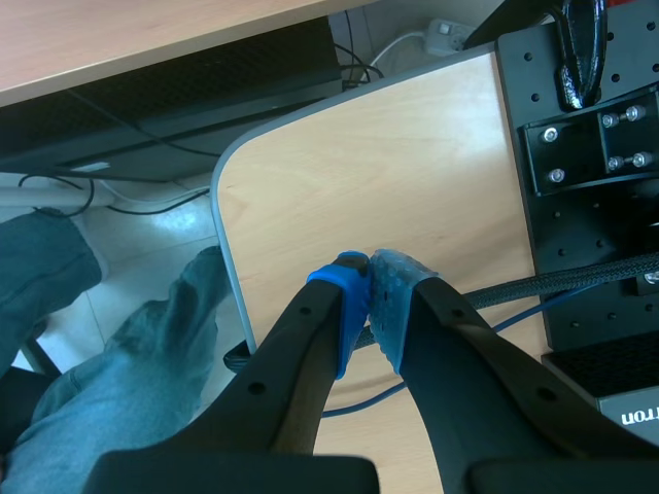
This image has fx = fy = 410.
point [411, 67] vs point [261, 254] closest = Point [261, 254]
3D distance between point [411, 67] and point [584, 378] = 0.933 m
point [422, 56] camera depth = 1.026 m
